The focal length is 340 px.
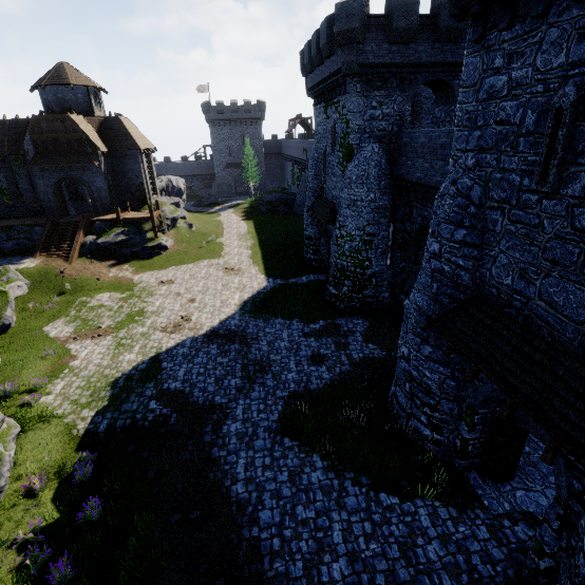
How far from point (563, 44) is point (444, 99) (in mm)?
16007

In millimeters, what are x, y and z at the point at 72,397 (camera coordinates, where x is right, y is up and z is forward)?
(-9960, -4724, 15416)

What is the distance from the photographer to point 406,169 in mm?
19065

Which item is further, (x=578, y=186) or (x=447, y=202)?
(x=447, y=202)

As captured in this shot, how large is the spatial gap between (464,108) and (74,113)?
1405 inches

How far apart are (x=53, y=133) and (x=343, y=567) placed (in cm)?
3801

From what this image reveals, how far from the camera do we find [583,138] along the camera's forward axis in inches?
257

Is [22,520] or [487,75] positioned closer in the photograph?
[487,75]

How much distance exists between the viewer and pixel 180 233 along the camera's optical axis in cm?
3687

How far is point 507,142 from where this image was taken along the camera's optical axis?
835 cm

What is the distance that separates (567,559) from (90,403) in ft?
55.3

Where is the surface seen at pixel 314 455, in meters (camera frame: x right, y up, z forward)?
(0.79, -6.02, 12.74)

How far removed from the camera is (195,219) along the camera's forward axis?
4283cm

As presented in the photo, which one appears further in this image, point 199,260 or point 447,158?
point 199,260

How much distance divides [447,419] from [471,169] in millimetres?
8342

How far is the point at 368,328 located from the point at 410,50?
15.6m

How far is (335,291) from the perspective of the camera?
23.2 m

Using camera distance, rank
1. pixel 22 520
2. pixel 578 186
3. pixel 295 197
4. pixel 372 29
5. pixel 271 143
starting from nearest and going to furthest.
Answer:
pixel 578 186 < pixel 22 520 < pixel 372 29 < pixel 295 197 < pixel 271 143

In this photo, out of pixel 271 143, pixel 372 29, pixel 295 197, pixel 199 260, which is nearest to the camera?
pixel 372 29

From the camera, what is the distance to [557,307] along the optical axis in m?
7.58

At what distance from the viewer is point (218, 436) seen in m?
13.7

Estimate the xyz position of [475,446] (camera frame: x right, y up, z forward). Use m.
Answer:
(6.11, -5.11, 11.49)

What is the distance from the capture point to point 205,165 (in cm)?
6823
